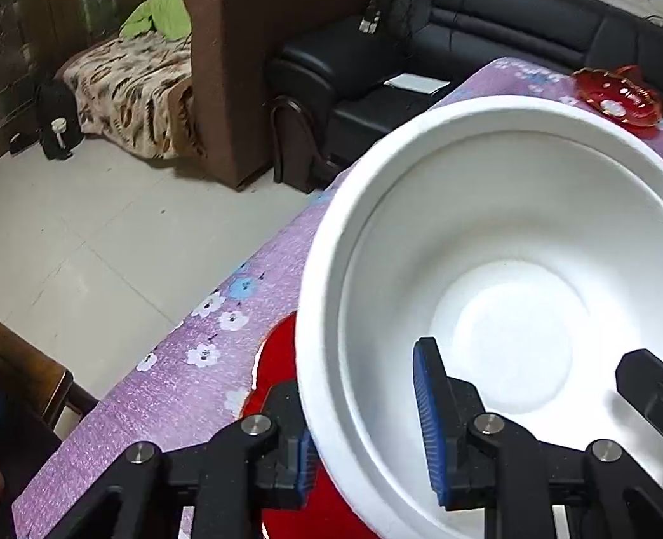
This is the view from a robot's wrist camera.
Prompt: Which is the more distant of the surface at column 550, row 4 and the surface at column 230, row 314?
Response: surface at column 550, row 4

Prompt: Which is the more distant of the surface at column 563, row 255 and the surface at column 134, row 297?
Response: surface at column 134, row 297

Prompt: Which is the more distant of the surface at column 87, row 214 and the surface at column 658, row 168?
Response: surface at column 87, row 214

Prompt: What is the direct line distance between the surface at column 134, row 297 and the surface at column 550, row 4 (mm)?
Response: 1798

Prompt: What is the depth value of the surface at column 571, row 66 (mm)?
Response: 1055

